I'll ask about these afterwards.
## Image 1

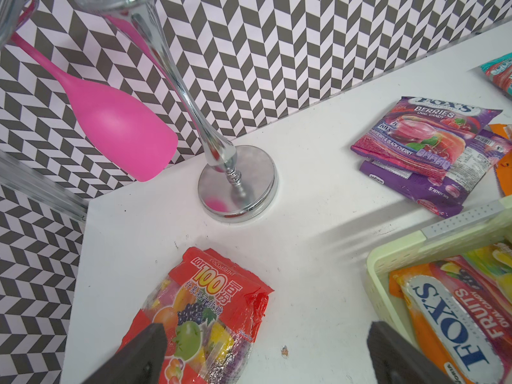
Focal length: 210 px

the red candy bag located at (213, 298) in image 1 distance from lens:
27.1 cm.
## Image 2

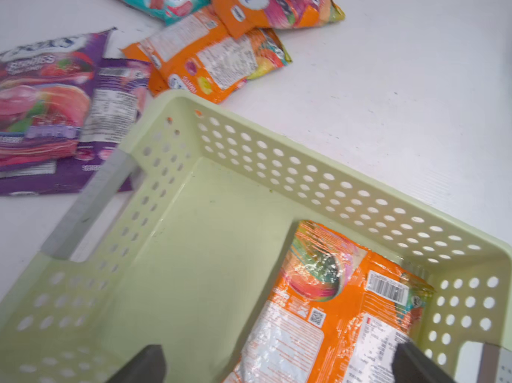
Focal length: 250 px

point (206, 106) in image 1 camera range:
43.0 cm.
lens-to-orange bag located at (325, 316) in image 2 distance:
21.5 cm.
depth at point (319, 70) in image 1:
44.6 cm.
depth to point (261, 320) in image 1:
29.5 cm.
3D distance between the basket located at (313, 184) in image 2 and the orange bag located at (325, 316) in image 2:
10.9 cm.
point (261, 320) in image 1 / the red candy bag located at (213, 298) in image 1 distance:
7.8 cm.
